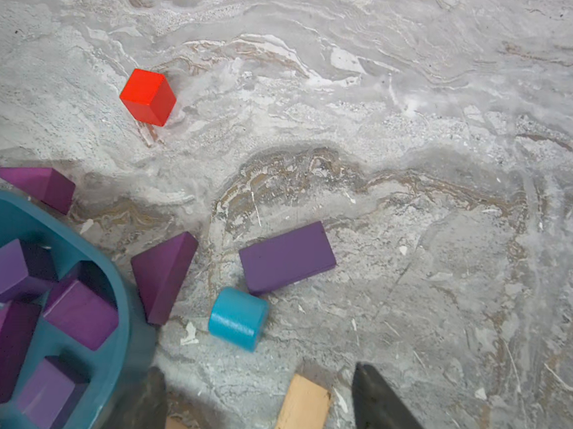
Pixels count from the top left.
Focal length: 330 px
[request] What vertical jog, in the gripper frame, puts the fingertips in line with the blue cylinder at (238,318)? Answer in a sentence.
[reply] The TCP, moving up or down in the gripper frame to center on the blue cylinder at (238,318), needs to go 6.3 cm down.
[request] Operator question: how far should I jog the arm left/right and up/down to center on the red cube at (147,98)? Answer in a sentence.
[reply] Pointing the fingers straight at the red cube at (147,98) calls for a shift of 9.6 cm left and 3.2 cm up.
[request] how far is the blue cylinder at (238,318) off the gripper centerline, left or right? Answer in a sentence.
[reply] The sideways correction needed to align the end effector with the blue cylinder at (238,318) is 1.6 cm left.
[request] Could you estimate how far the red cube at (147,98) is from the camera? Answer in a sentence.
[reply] The camera depth at the red cube at (147,98) is 27.1 cm.
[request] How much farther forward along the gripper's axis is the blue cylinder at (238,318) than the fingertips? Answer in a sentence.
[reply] The fingertips would draw level with the blue cylinder at (238,318) after a forward move of 8.6 cm.
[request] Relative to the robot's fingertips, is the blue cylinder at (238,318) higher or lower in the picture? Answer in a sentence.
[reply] The blue cylinder at (238,318) is higher in the picture.
